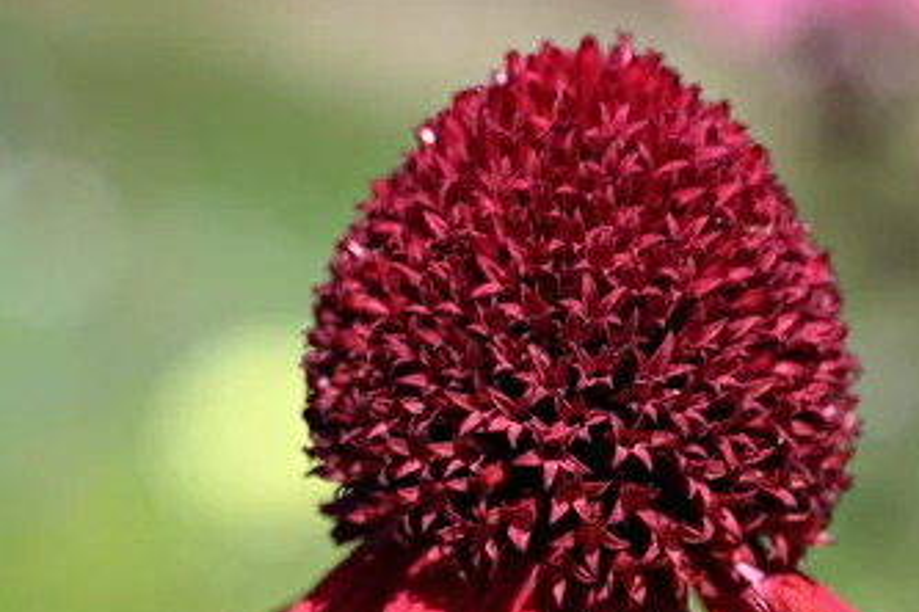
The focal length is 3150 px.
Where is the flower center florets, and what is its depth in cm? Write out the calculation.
Position in the image: (583, 340)
Opposite edges: (396, 175), (809, 544)
Size in pixels = √((809 − 396)² + (544 − 175)²) = 554 px
True size ≈ 3.8 cm
Depth = focal length × true size / size in pixels = 3150 × 3.8 / 554 = 21.6 cm
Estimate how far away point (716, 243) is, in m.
0.217
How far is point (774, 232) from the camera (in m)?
0.221
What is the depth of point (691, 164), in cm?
21.8
